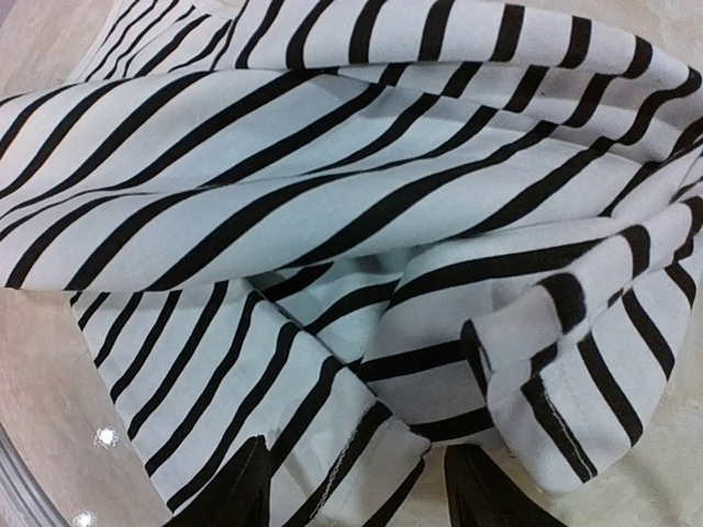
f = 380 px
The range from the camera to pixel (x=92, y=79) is 6.8 inches.
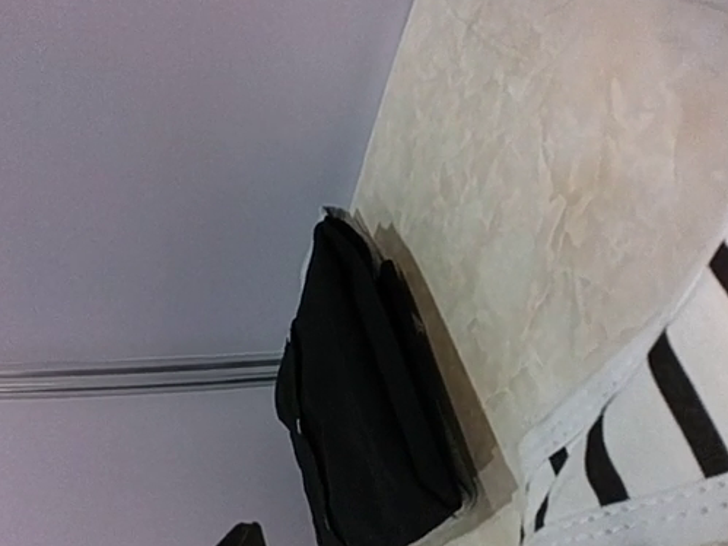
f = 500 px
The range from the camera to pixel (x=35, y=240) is 15.6 inches.
